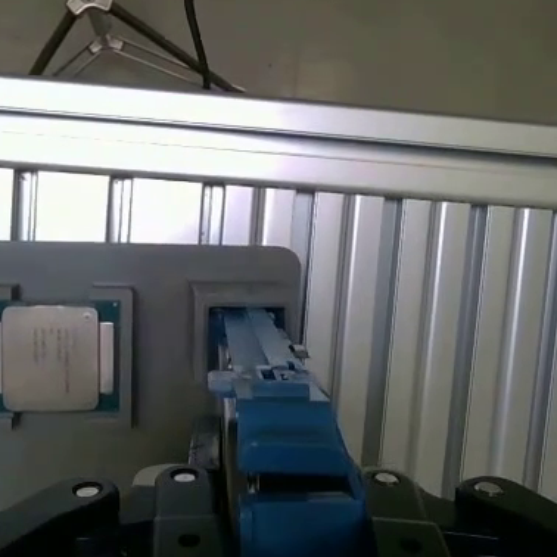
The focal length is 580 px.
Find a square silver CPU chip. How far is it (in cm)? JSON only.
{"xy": [50, 344], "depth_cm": 21.9}
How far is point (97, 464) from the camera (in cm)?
22.3
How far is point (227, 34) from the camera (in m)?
1.05
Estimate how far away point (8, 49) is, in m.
1.03
